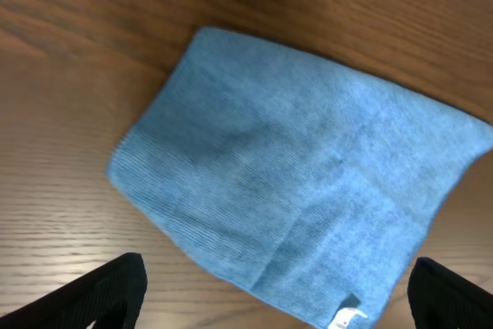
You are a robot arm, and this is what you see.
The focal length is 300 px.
Closer to the jaws, the small white tag or is it the cloth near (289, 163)? cloth
